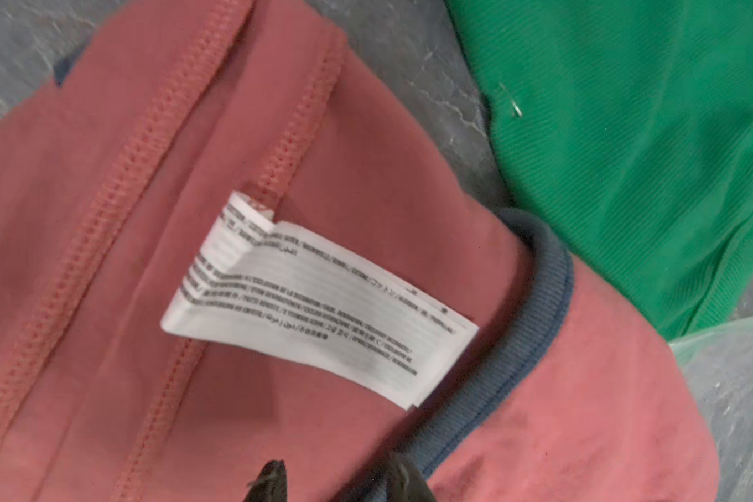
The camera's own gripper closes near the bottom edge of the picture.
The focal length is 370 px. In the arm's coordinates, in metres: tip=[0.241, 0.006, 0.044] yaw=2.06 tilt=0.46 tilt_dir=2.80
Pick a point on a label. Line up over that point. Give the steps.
Label: at (278, 294)
Going straight down, the gripper lands at: (320, 457)
Offset right in the picture ≈ -0.012 m
Offset up in the picture ≈ 0.047 m
Picture right, in the arm's axes = (cos(yaw), sin(yaw)) = (cos(2.06), sin(2.06)) = (-0.470, 0.883)
Picture up, in the arm's axes = (-sin(yaw), cos(yaw)) = (-0.883, -0.470)
Move = offset right * picture right + offset up * picture up = -0.012 * (-0.470, 0.883) + 0.047 * (-0.883, -0.470) = (-0.036, -0.033) m
Goal = tip + move = (0.241, 0.006) + (-0.036, -0.033) = (0.205, -0.027) m
Distance to move = sqrt((-0.036)^2 + (-0.033)^2) = 0.049 m
Lined up before moving (within 0.02 m)? 0.049 >= 0.02, so no
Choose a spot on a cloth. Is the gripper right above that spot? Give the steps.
Cloth: at (676, 91)
Going straight down, the gripper lands at: (320, 457)
Offset right in the picture ≈ 0.146 m
Offset up in the picture ≈ 0.109 m
Picture right, in the arm's axes = (cos(yaw), sin(yaw)) = (cos(2.06), sin(2.06)) = (-0.470, 0.883)
Picture up, in the arm's axes = (-sin(yaw), cos(yaw)) = (-0.883, -0.470)
Move = offset right * picture right + offset up * picture up = 0.146 * (-0.470, 0.883) + 0.109 * (-0.883, -0.470) = (-0.165, 0.078) m
Goal = tip + move = (0.241, 0.006) + (-0.165, 0.078) = (0.076, 0.084) m
Distance to move = sqrt((-0.165)^2 + 0.078^2) = 0.183 m
Lined up (within 0.02 m)? 0.183 >= 0.02, so no
